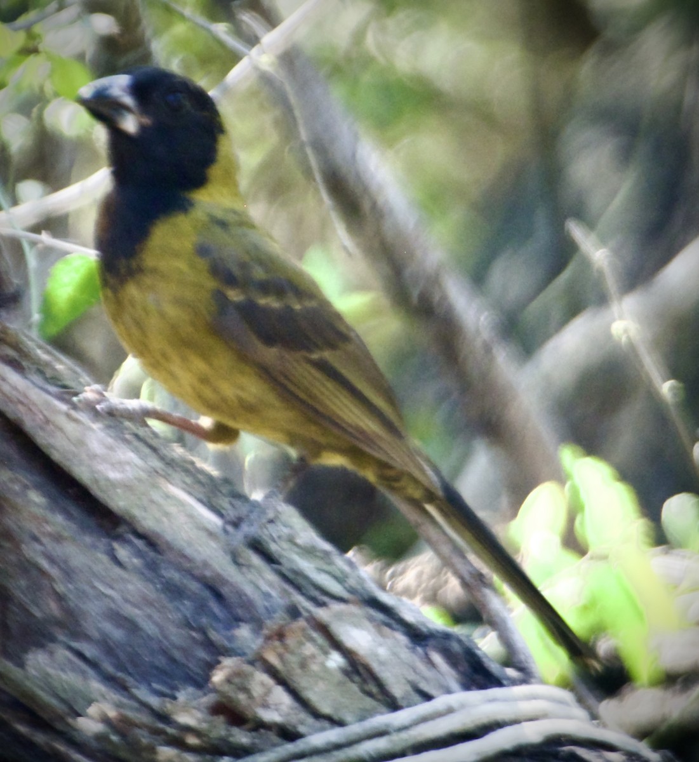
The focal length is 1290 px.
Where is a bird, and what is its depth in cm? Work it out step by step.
Position in the image: (251, 313)
Opposite edges: (77, 98), (575, 660)
Size in the image = √((575 - 77)² + (660 - 98)²) = 751 px
True size ≈ 21.0 cm
Depth = focal length · true size / size in the image = 1290 · 21.0 / 751 = 36.1 cm
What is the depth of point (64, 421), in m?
0.35
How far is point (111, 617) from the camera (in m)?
0.34
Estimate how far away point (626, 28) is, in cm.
33.3
